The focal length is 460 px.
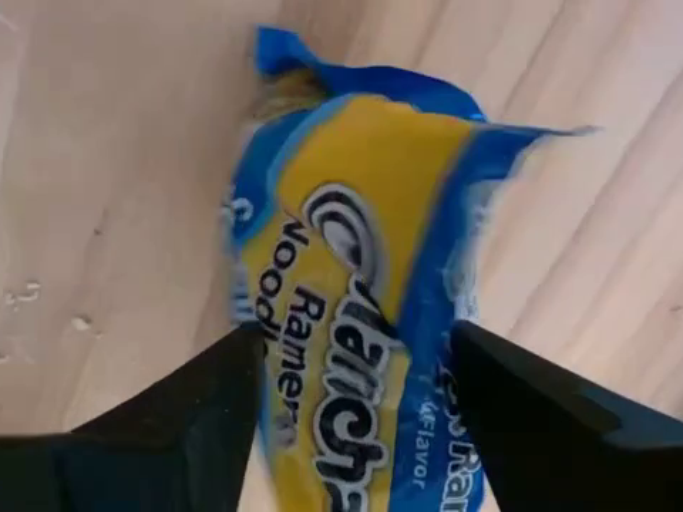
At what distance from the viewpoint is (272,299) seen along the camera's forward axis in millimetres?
107

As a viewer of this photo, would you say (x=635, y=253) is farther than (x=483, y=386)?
Yes

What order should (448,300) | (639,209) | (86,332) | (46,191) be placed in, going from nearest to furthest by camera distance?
(448,300) < (46,191) < (86,332) < (639,209)

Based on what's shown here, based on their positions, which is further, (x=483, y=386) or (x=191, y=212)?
(x=191, y=212)

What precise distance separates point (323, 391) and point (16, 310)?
0.138m

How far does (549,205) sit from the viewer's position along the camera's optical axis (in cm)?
19.2

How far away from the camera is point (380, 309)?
9.4 cm

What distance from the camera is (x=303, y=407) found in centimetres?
10.1

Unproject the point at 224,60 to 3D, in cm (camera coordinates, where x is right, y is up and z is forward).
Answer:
(-3.9, 6.5, 15.1)

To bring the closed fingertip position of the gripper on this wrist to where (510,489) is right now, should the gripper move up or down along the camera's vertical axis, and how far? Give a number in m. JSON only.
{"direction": "down", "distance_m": 0.022}

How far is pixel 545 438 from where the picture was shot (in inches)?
2.85

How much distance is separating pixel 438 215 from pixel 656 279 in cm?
17.9

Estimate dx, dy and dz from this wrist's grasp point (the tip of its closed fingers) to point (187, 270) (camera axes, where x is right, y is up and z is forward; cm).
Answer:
(-6.4, 1.4, 6.5)

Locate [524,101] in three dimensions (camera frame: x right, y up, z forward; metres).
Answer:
(0.067, 0.057, 0.174)

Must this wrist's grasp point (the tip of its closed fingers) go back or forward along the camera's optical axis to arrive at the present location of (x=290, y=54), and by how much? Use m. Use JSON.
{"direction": "forward", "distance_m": 0.041}

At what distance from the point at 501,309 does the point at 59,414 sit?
0.638ft

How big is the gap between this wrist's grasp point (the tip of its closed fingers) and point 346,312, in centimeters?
1.5

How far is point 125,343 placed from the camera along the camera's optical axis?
180mm

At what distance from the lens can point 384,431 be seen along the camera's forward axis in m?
0.096

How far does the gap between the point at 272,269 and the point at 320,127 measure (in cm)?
3.5

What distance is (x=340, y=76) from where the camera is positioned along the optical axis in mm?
148

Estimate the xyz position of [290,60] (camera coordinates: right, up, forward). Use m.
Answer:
(-0.017, 0.064, 0.152)

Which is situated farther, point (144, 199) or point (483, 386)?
point (144, 199)

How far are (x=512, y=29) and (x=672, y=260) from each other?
129 millimetres

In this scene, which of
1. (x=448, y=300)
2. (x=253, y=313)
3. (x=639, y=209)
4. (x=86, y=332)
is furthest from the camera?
(x=639, y=209)

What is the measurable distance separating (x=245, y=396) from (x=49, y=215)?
0.397ft

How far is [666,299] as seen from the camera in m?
0.220
